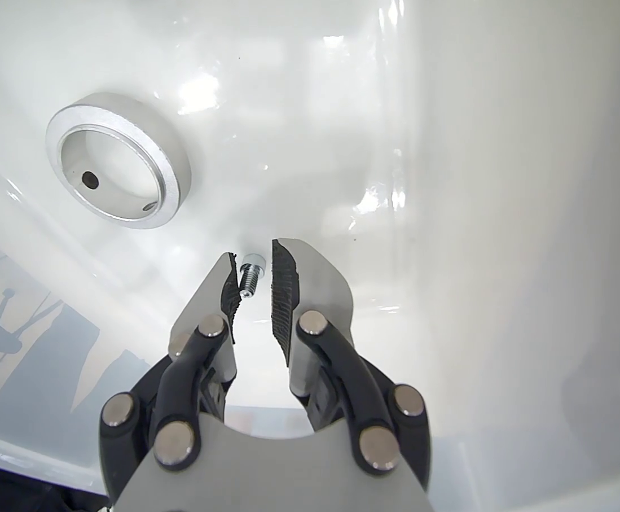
[INFO] extra camera distance the small silver bolt located at x=249, y=276 compared to the spot at x=197, y=314: 0.038 metres
[INFO] Distance (the spot at x=305, y=280, the small silver bolt located at x=249, y=276): 0.039 metres
[INFO] distance from the spot at x=197, y=314 to the spot at x=17, y=188: 0.116 metres
